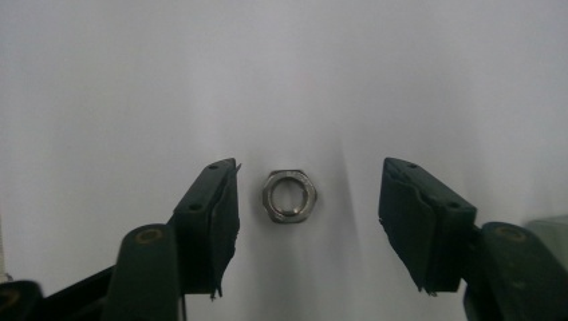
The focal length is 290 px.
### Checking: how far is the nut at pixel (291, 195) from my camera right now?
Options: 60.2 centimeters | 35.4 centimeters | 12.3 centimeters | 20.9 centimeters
12.3 centimeters

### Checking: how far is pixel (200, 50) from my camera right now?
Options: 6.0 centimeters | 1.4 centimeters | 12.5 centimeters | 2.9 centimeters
12.5 centimeters

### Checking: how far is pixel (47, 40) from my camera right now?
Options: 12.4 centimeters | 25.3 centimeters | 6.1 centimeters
12.4 centimeters

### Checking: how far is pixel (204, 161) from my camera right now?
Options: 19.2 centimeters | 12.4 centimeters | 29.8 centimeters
12.4 centimeters

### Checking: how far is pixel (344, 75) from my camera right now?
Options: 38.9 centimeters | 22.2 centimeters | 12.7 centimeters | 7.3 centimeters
12.7 centimeters

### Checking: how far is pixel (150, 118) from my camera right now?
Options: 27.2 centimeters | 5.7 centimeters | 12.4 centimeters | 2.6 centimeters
12.4 centimeters

